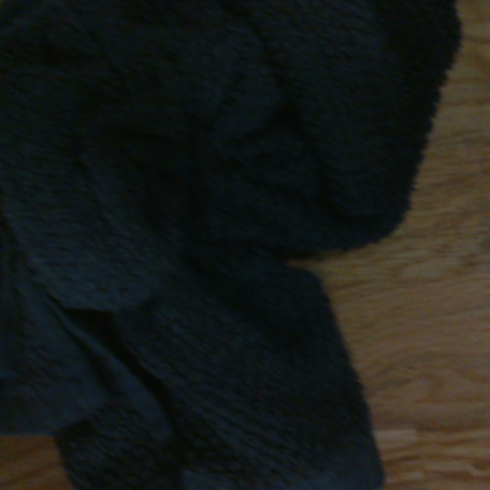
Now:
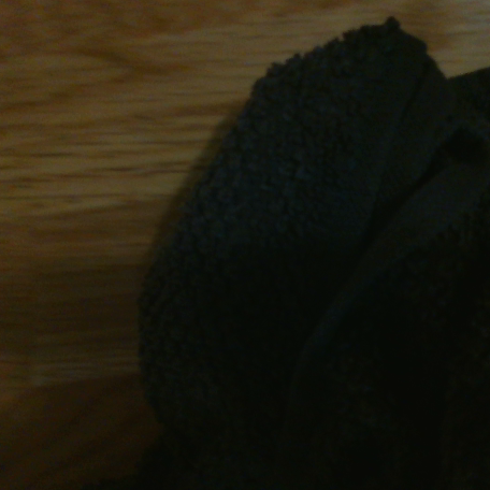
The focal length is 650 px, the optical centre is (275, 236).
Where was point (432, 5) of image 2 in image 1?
out of view
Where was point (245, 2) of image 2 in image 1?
out of view
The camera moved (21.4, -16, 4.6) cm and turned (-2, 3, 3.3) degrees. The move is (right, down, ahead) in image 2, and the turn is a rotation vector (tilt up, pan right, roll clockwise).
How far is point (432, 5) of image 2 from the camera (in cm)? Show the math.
Match in image 1: out of view, so can't triangulate
Depth by eye ≈ 20.2 cm
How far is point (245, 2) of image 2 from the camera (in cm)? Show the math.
Match in image 1: out of view, so can't triangulate
Depth by eye ≈ 20.7 cm
